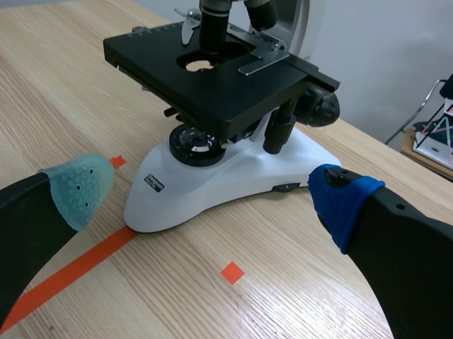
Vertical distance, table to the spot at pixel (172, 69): 18.5 centimetres.
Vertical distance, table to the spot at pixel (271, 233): 0.0 centimetres.
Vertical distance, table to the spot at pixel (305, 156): 5.6 centimetres.
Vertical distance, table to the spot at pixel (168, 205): 5.0 centimetres.
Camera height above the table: 29.1 centimetres.
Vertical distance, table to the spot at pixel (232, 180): 5.1 centimetres.
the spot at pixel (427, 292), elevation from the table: 23.3 centimetres.
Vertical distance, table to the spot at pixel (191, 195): 5.7 centimetres.
